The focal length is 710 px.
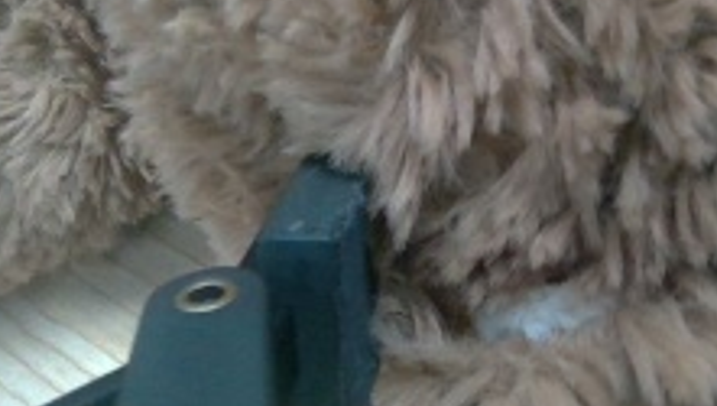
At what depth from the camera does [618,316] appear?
0.079 m

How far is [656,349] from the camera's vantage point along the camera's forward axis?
0.249ft

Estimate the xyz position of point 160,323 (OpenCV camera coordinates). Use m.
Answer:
(-0.017, 0.011, 0.069)

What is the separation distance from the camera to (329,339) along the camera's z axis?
77mm

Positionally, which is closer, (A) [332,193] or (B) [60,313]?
(A) [332,193]

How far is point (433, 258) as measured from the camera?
0.276 feet

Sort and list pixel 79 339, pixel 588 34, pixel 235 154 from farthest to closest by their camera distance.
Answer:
pixel 79 339 → pixel 235 154 → pixel 588 34

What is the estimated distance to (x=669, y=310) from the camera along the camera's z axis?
0.077 metres

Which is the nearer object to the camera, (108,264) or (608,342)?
(608,342)

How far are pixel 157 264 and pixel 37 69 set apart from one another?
0.048m

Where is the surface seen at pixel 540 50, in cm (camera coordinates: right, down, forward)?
(2.0, -1.6, 7.3)

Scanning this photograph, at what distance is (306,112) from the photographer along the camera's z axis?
85 millimetres

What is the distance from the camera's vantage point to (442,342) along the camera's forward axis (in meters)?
0.085

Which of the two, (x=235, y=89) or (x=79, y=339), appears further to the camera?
(x=79, y=339)

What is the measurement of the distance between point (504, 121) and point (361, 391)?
35 mm

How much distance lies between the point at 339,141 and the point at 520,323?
0.030m

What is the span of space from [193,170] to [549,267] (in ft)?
0.161

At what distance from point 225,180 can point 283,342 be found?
2.9 centimetres

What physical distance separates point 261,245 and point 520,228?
28 mm

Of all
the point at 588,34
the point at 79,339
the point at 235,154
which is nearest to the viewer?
the point at 588,34

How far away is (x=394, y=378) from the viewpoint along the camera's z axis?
86 millimetres

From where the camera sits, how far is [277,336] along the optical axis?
0.245 feet

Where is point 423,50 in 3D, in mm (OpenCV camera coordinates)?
(7, -17, 77)
